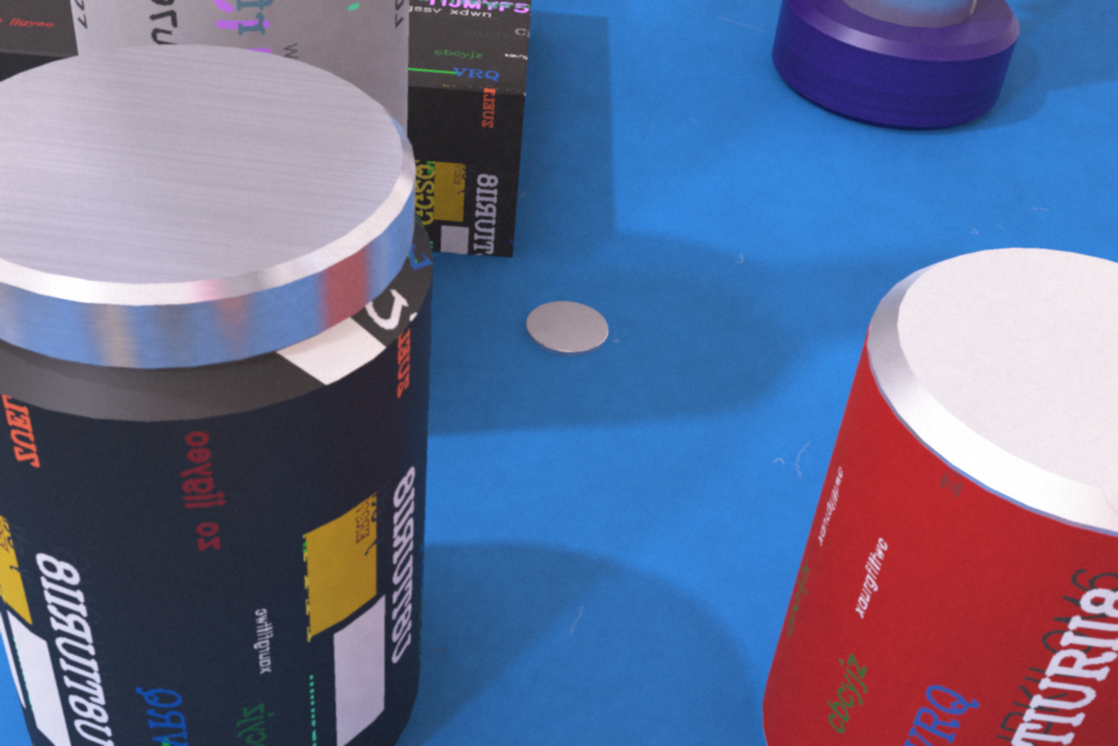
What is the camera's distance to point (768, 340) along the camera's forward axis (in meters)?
0.408

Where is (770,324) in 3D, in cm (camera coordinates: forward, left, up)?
(41.4, -6.4, 1.5)

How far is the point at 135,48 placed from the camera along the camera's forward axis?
0.235 metres

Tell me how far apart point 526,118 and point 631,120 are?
39 mm

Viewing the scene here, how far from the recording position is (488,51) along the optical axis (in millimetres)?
410

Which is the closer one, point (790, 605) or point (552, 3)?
point (790, 605)

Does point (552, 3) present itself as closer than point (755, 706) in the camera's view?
No

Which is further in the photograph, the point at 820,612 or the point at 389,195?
the point at 820,612

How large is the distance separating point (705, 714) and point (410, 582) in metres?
0.083

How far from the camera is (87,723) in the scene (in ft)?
0.792

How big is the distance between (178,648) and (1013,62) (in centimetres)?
46.5

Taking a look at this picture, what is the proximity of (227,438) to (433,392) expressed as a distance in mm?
179

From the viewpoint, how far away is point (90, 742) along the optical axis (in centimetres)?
24.5

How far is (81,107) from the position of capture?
0.717ft

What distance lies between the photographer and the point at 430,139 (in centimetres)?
40.2

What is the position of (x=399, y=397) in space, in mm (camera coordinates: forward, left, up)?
(220, 26, -4)

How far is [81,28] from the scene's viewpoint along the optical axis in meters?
0.298
